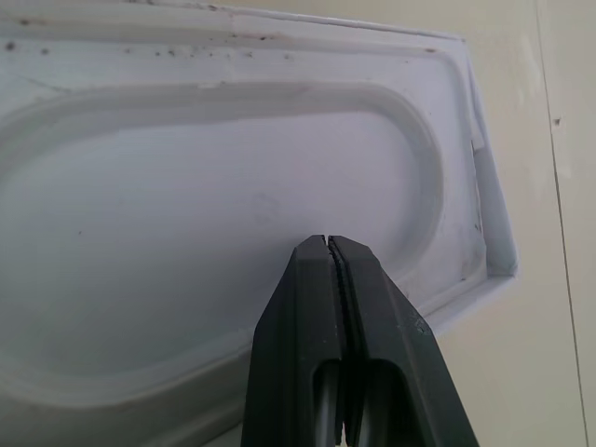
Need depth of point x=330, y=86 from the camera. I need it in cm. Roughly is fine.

10

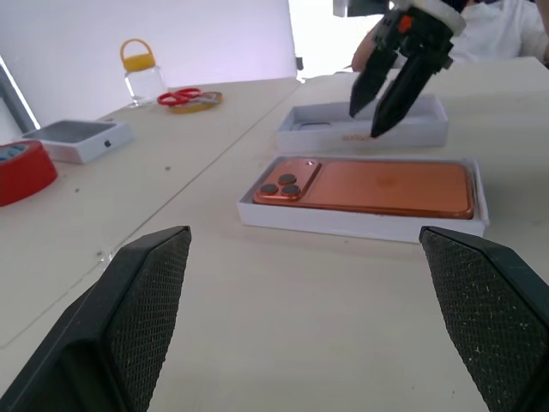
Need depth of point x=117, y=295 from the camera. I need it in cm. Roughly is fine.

6

